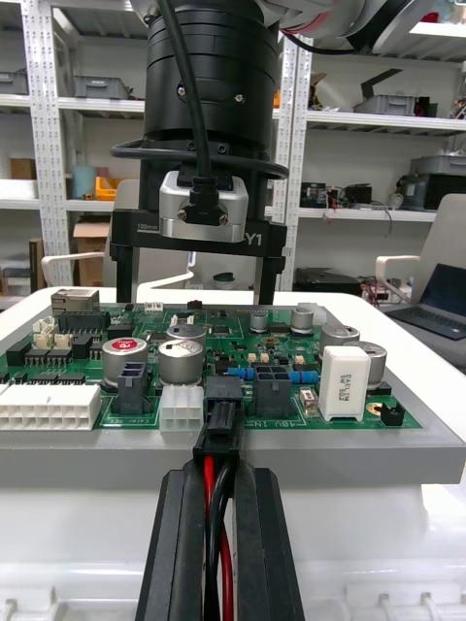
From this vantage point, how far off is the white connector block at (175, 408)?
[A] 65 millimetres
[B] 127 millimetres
[B] 127 millimetres
